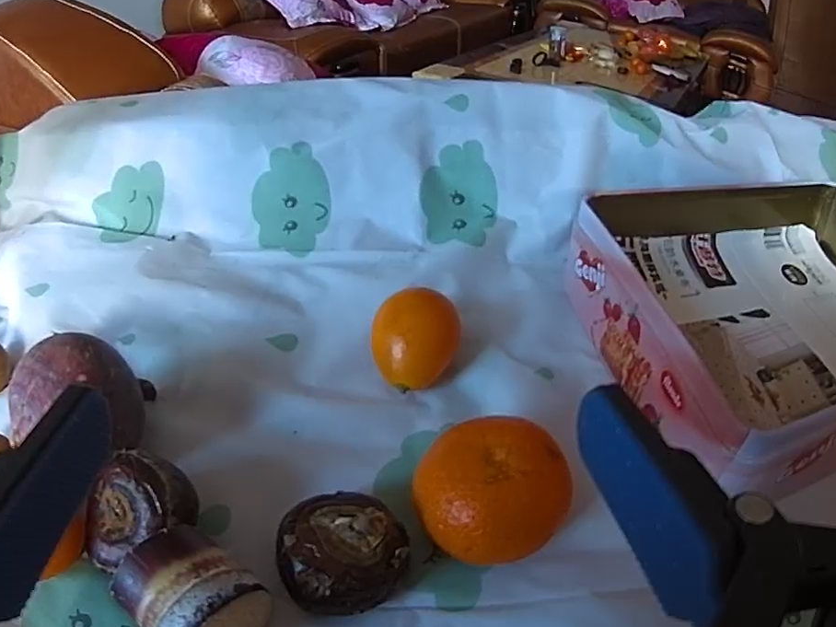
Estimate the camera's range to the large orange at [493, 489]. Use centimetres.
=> 13.6 centimetres
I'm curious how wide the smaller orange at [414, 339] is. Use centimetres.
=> 3.4 centimetres
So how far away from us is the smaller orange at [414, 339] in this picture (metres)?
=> 0.203 metres
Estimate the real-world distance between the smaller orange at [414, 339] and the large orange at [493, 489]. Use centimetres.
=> 7.5 centimetres
